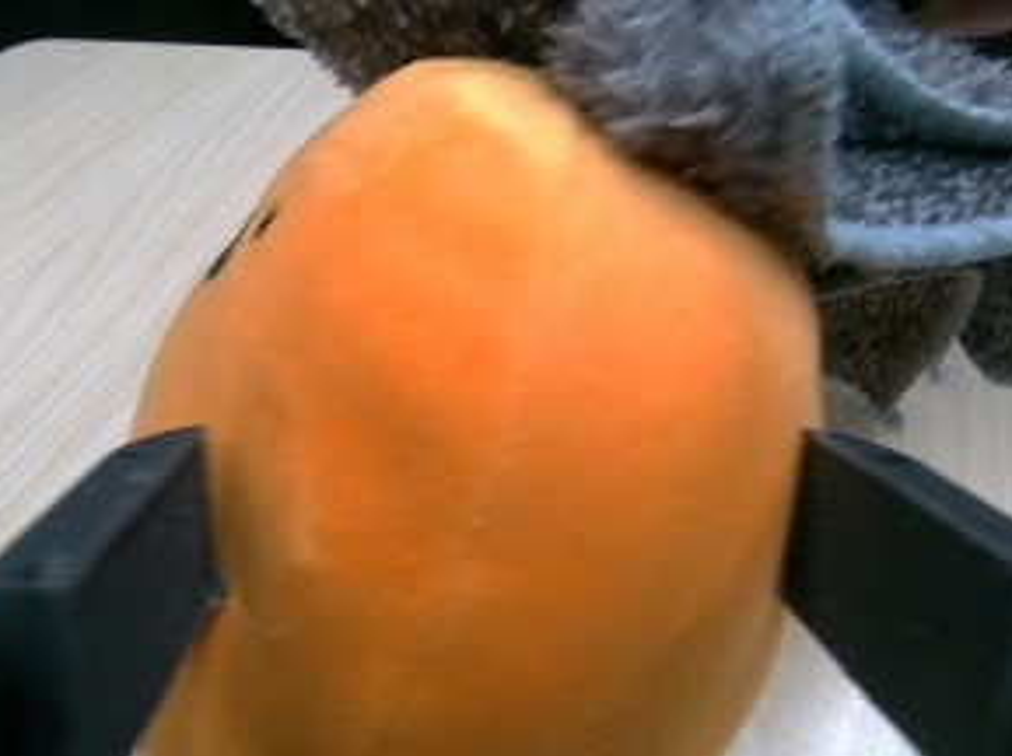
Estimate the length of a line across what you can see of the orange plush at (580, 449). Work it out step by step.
Actual span ≈ 6.9 cm
Endpoints: (208, 449), (800, 449)
Span in the image = 800 - 208 = 592 px
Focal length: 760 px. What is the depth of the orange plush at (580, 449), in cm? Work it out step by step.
Distance from the camera = focal length × actual span / span in the image = 760 × 6.9 / 592 = 8.9 cm
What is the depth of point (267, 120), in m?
0.40
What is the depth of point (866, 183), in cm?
11.1
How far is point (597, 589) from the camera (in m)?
0.08
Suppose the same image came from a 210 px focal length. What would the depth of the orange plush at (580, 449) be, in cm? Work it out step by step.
Distance from the camera = focal length × actual span / span in the image = 210 × 6.9 / 592 = 2.4 cm
